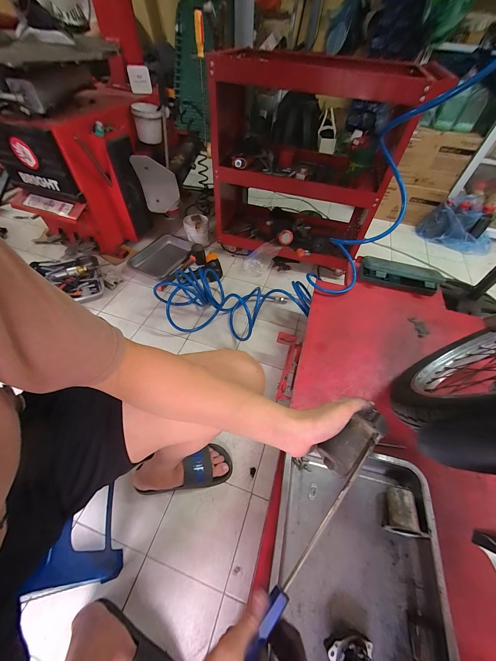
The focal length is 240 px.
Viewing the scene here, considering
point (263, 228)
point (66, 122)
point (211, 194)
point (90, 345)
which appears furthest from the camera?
point (211, 194)

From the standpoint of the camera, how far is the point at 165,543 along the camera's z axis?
607 mm

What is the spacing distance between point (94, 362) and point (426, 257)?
1.711 metres

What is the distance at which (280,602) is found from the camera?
25.4 cm

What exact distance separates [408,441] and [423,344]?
0.335 meters

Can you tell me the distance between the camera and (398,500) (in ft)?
1.569

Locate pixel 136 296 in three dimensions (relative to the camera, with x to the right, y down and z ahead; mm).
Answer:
(-503, -153, 1099)

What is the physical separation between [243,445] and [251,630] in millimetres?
518

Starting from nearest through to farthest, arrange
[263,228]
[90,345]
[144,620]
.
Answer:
[90,345] → [144,620] → [263,228]

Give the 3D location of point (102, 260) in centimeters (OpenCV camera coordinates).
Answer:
(-71.6, -34.4, 120.0)

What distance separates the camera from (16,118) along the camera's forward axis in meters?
0.769

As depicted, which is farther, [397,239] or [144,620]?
[397,239]

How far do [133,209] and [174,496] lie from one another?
3.746ft

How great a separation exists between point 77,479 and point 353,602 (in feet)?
1.697

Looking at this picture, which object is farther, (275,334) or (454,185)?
(454,185)

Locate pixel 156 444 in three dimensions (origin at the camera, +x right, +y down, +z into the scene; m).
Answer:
(-0.145, 0.179, 0.383)

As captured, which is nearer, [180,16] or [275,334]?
[275,334]

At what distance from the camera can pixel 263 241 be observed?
120.5 centimetres

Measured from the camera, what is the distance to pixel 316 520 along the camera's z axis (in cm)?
48.6

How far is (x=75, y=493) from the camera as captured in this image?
1.257 ft

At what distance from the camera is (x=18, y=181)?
98.1 centimetres

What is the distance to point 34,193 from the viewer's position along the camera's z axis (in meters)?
1.011

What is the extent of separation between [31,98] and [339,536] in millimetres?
1394
